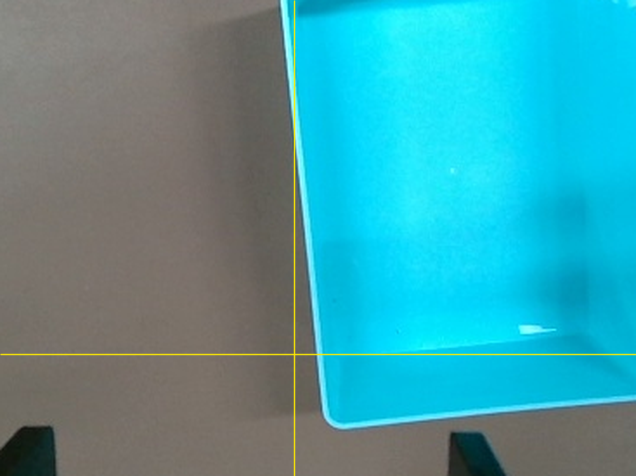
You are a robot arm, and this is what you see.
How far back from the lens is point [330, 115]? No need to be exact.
53cm
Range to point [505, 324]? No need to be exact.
57cm
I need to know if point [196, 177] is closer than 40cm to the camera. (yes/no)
no
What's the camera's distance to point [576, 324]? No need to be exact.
57cm
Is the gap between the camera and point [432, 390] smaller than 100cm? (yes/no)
yes
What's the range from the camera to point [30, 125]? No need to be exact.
52cm
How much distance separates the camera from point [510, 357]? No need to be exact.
55cm
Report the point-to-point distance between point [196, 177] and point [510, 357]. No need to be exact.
29cm
